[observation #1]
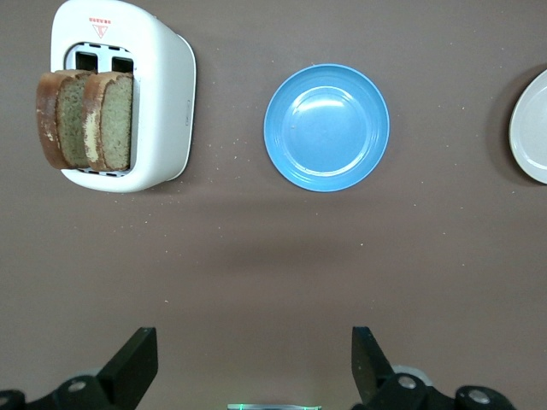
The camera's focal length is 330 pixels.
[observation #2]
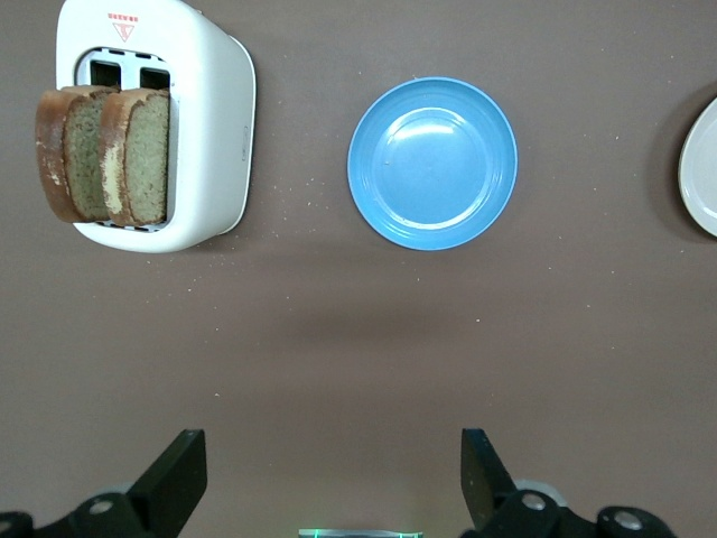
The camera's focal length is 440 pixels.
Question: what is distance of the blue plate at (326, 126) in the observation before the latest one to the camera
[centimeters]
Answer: 54.0 centimeters.

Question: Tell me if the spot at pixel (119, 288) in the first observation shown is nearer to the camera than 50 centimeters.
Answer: Nope.

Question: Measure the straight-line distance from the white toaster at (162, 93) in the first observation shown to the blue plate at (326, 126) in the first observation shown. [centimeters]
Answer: 26.1 centimeters.

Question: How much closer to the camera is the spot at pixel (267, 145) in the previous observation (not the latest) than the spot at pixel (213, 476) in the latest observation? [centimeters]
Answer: 12.5 centimeters.

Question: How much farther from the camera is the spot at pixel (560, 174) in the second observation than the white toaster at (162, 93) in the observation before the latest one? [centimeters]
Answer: 13.4 centimeters.

